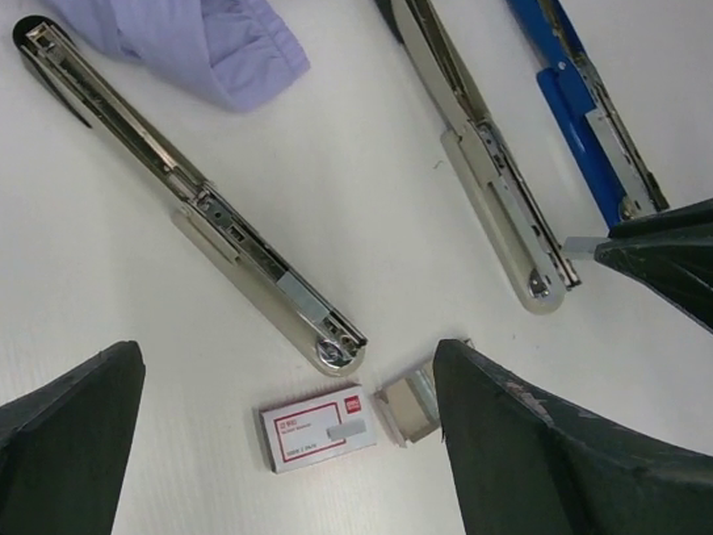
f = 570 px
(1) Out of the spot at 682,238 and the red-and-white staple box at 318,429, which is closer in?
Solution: the spot at 682,238
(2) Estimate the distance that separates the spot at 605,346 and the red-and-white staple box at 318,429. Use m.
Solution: about 0.241 m
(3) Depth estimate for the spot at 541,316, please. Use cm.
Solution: about 43.8 cm
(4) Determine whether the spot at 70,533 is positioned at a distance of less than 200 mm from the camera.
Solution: yes
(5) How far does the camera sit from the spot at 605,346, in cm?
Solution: about 45.4 cm
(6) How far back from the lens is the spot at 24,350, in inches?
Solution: about 11.9 in
